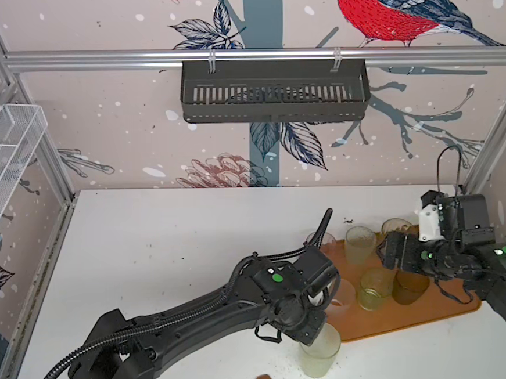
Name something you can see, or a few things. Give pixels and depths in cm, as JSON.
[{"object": "pale green textured glass", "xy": [359, 241], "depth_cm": 105.8}, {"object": "bright green clear glass", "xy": [375, 288], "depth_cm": 99.9}]
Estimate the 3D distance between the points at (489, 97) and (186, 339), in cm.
98.1
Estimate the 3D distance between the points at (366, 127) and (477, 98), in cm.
26.9
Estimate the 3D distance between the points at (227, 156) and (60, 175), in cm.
48.0
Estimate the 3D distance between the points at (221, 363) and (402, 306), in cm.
43.6
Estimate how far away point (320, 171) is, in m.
1.23
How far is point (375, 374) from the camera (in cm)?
88.9
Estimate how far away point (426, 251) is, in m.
0.69
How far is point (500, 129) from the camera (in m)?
1.08
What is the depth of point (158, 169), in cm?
121.9
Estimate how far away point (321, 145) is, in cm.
116.6
